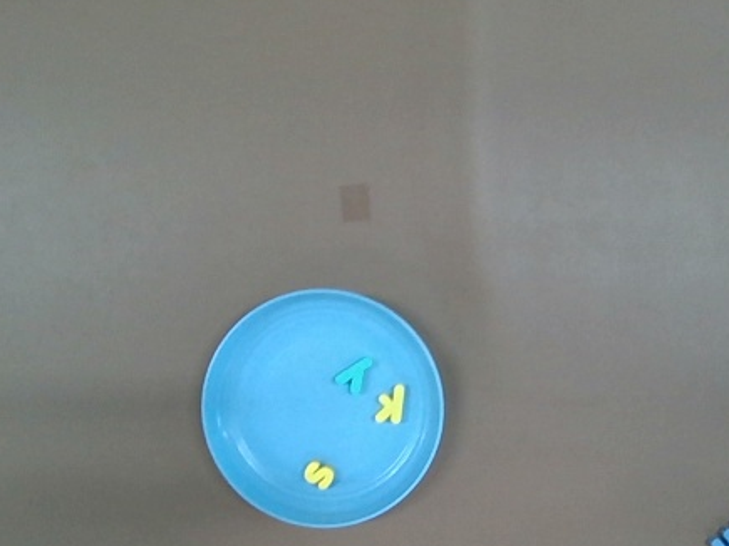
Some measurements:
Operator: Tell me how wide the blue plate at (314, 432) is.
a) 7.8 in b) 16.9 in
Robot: a) 7.8 in
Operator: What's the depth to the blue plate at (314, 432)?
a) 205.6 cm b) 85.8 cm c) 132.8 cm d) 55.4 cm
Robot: d) 55.4 cm
